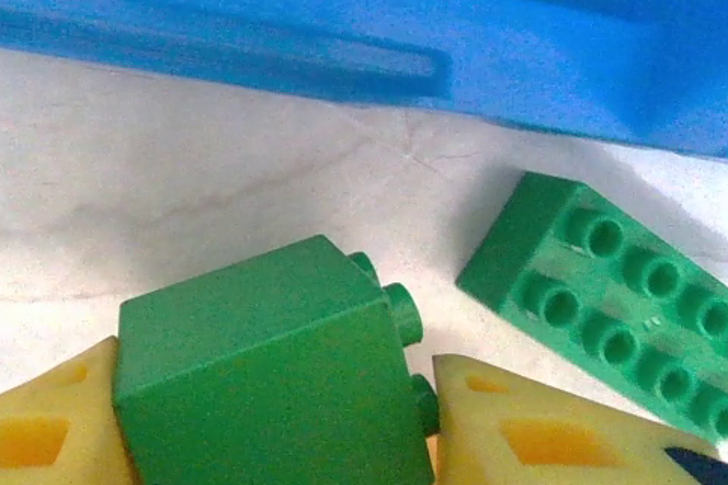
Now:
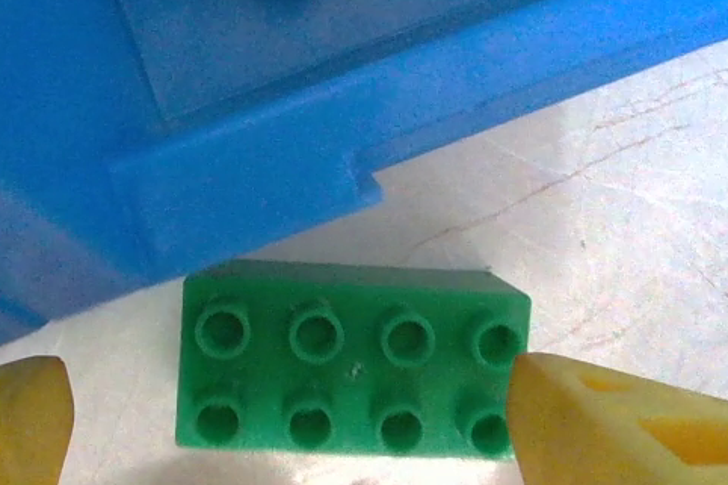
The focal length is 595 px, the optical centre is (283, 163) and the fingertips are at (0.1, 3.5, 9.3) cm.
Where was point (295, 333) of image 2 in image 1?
[650, 269]
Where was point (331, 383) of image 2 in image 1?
[630, 321]
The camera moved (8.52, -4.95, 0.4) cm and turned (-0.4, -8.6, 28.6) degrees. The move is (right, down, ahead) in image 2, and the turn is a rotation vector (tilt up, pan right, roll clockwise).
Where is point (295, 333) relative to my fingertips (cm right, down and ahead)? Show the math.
In image 1: (650, 269)
Lens distortion: small
With the camera's turn undone = (650, 269) rotated by (0.4, 8.6, -28.6) degrees = (790, 43)
Parallax in x = 790 − 295 = 495 px
Pixels from centre = 790 − 283 = 507 px
Depth = (focal length × move right − pixels from centre × move ahead) / parallax = (595 × 8.52 − 507 × 0.4) / 495 = (5069.4 − 202.8) / 495 = 4866.6 / 495 = 9.8 cm
Right of the camera = (x − centre x) × depth / focal length = (295 − 283) × 9.8 / 595 = 0.2 cm
Down from the camera = (y − centre y) × depth / focal length = (333 − 163) × 9.8 / 595 = 2.8 cm
From the fingertips = (right, down, depth) − fingertips = (0.2, 2.8, 9.8) − (0.1, 3.5, 9.3) = (0.1, -0.7, 0.5) cm
Between the fingers? maybe
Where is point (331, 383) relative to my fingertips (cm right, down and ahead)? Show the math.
In image 1: (630, 321)
Lens distortion: small
With the camera's turn undone = (630, 321) rotated by (0.4, 8.6, -28.6) degrees = (797, 105)
Parallax in x = 797 − 331 = 466 px
Pixels from centre = 797 − 283 = 514 px
Depth = (focal length × move right − pixels from centre × move ahead) / parallax = (595 × 8.52 − 514 × 0.4) / 466 = (5069.4 − 205.6) / 466 = 4863.8 / 466 = 10.4 cm
Right of the camera = (x − centre x) × depth / focal length = (331 − 283) × 10.4 / 595 = 0.8 cm
Down from the camera = (y − centre y) × depth / focal length = (383 − 163) × 10.4 / 595 = 3.8 cm
From the fingertips = (right, down, depth) − fingertips = (0.8, 3.8, 10.4) − (0.1, 3.5, 9.3) = (0.7, 0.3, 1.1) cm
Between the fingers? maybe
